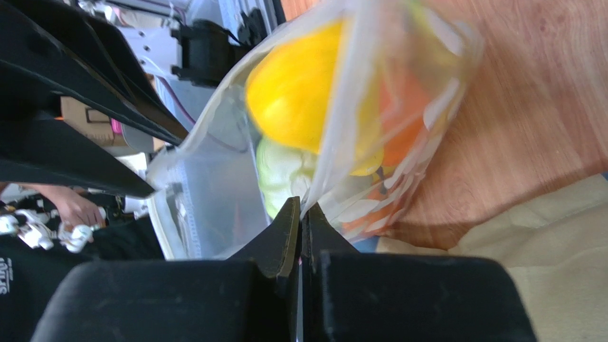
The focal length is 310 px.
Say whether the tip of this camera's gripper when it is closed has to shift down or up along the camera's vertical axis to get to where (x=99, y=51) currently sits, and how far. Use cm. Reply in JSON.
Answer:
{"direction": "up", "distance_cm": 7.5}

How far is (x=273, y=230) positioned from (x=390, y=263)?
0.231ft

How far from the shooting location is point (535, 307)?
16.2 cm

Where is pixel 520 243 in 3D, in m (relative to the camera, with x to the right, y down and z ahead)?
(0.142, 0.048, 0.195)

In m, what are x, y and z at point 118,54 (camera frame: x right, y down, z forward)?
(-0.100, -0.064, 0.168)

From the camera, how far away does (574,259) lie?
161mm

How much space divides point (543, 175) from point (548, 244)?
0.090 meters

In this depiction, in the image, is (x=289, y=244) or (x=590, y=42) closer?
(x=289, y=244)

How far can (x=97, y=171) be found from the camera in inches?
6.27

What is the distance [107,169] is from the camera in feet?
0.544

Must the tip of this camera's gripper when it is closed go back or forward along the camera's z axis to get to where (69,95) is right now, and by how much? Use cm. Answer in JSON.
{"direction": "back", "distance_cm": 2.0}

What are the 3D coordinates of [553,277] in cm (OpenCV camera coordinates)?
(13.7, 5.8, 16.4)

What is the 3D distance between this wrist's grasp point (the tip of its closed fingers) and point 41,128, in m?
0.136

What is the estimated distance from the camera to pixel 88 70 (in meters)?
0.135

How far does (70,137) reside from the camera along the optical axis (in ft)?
0.535

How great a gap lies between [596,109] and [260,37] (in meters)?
0.440

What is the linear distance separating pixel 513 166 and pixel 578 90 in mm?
70

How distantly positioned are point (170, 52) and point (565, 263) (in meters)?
0.450

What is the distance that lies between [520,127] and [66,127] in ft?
1.066

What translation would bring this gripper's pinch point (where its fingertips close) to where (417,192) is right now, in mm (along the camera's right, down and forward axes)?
(127, 7, 178)

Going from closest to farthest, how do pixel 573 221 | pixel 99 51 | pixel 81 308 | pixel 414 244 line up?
pixel 81 308, pixel 99 51, pixel 573 221, pixel 414 244

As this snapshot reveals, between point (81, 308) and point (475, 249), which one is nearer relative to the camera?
point (81, 308)

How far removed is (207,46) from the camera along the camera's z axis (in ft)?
1.358

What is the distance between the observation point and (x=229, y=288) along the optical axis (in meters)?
0.033

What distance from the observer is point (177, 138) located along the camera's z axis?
6.53 inches

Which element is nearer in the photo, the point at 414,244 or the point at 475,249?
the point at 475,249

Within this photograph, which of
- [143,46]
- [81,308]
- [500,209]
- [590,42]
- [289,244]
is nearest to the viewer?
[81,308]
